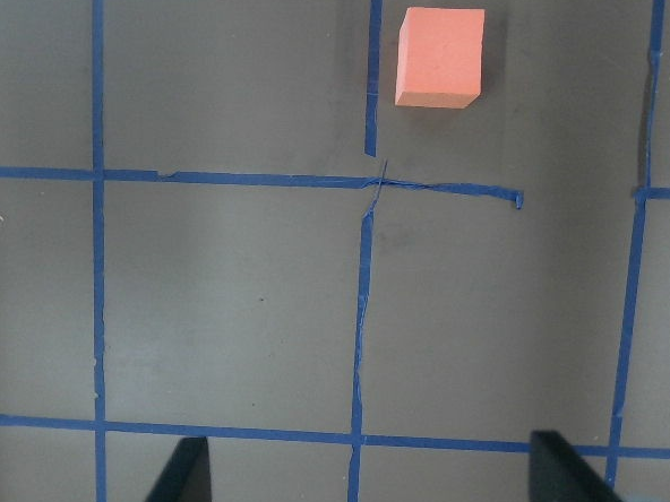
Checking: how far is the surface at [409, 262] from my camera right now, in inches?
18.7 in
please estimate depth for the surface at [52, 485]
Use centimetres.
51.5 cm
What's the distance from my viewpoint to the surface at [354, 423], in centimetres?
49.5 cm
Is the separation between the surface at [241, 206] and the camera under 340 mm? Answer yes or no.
No
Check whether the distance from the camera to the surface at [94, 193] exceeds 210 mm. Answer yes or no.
Yes
